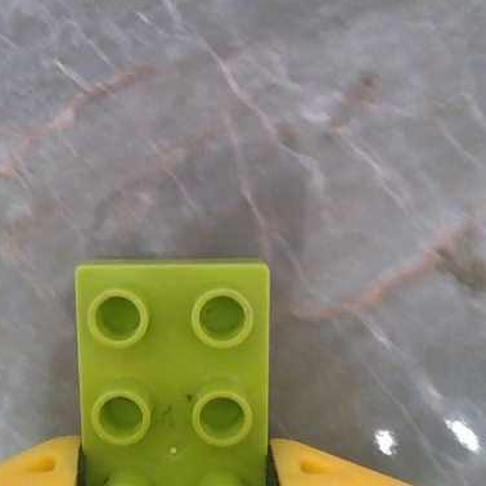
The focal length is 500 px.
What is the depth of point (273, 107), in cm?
8.7
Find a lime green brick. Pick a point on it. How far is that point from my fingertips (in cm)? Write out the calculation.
Where the fingertips would meet: pixel (183, 465), depth ≈ 9.3 cm
Lime green brick: pixel (171, 331), depth ≈ 8.1 cm
Forward = object depth - fingertip depth = 8.1 - 9.3 = -1.2 cm
Right of the fingertips ≈ -0.2 cm
Down from the fingertips ≈ -2.6 cm
Straight-line distance = sqrt(forward^2 + right^2 + down^2) = sqrt((-1.2)^2 + (-0.2)^2 + (-2.6)^2) = 2.9 cm
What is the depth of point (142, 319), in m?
0.079
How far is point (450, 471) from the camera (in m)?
0.093
